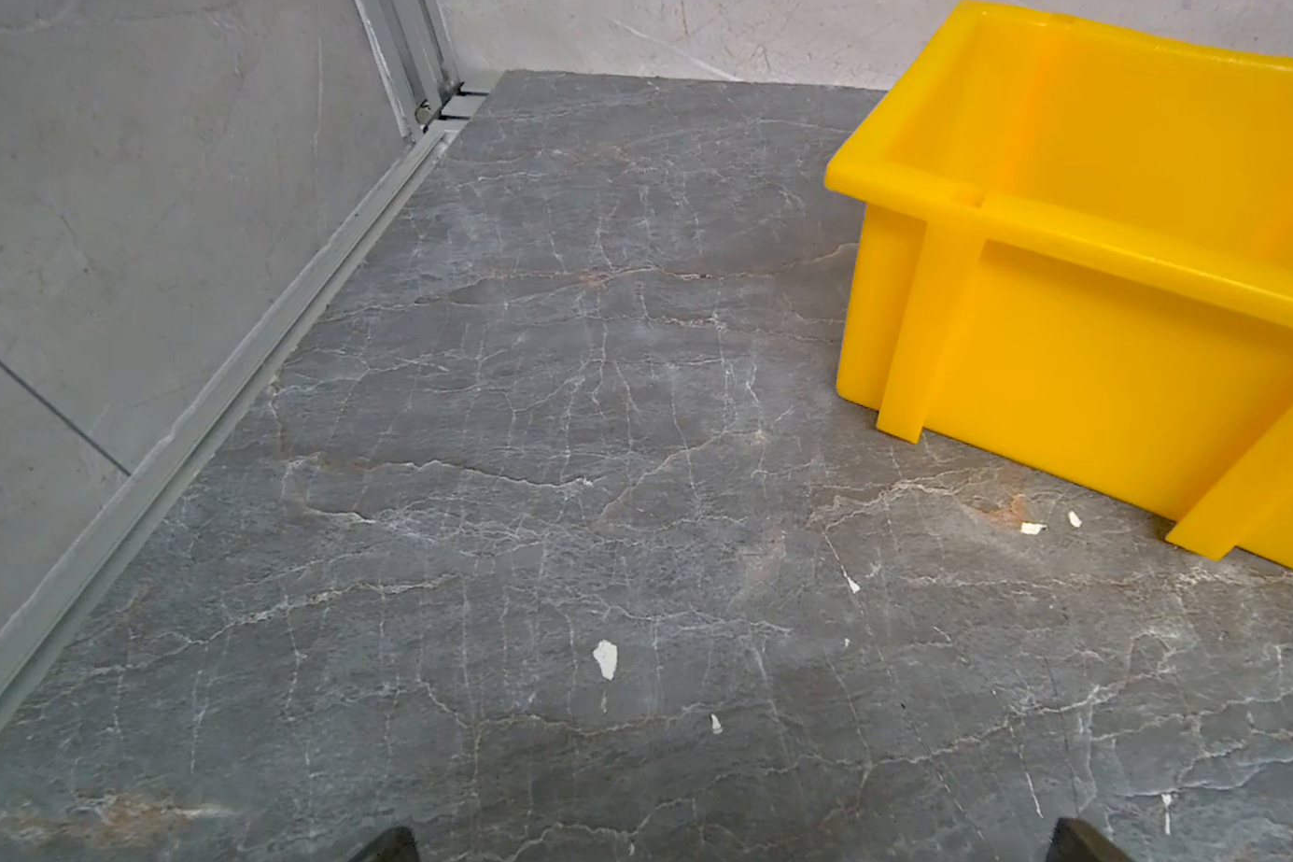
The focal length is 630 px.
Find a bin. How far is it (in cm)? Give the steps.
Pixel: (1101, 370)
Edge pixels: (1151, 511), (1232, 52)
Size in pixels = √((1232 − 1151)² + (511 − 52)²) = 466 px
Actual size ≈ 13.1 cm
Depth = focal length × actual size / size in pixels = 630 × 13.1 / 466 = 17.7 cm
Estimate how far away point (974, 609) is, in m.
0.175
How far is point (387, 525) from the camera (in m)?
0.196
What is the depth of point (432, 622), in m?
0.177
